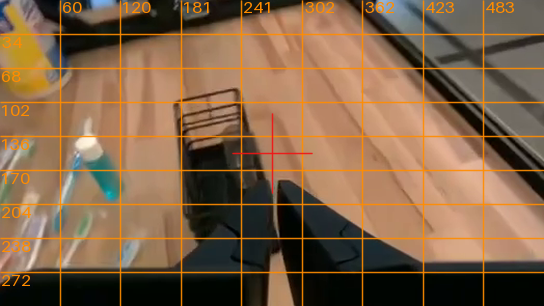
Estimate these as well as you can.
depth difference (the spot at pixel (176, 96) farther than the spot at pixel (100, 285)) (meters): 0.488
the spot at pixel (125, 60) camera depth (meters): 0.588
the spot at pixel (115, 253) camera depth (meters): 0.364
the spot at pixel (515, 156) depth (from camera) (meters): 0.411
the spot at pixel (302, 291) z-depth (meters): 0.084
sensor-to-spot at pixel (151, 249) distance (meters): 0.367
